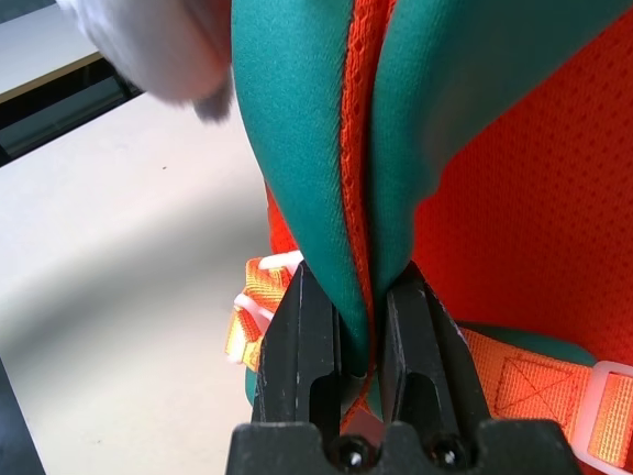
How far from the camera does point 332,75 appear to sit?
0.241 feet

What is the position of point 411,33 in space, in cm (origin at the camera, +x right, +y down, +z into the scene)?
(1.5, -3.2, 6.8)

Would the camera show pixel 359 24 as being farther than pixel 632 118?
No

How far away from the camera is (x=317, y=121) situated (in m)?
0.078

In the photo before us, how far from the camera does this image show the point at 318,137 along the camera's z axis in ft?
0.261

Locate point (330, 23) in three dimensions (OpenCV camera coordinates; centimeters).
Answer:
(0.2, -3.5, 7.0)

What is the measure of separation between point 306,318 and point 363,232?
0.84 inches

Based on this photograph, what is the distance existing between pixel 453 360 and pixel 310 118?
0.170 ft

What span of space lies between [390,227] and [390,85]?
0.028 m

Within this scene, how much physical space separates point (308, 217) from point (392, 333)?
2.9 cm

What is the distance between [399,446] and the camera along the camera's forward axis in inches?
2.44

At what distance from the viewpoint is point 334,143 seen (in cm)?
7.9

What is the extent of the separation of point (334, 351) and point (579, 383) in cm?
11.2

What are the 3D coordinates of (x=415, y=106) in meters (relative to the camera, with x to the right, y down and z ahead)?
(0.017, -0.023, 0.075)

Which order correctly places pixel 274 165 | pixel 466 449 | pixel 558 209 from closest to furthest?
1. pixel 466 449
2. pixel 274 165
3. pixel 558 209

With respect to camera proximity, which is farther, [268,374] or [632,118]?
[632,118]

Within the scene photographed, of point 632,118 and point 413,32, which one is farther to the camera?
point 632,118

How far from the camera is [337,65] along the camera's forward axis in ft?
0.238

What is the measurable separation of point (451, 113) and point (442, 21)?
0.019 metres

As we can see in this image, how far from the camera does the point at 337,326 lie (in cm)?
9.1

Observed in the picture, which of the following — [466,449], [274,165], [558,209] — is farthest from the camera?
[558,209]

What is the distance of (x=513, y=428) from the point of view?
6.4 centimetres

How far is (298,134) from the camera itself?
8.2cm
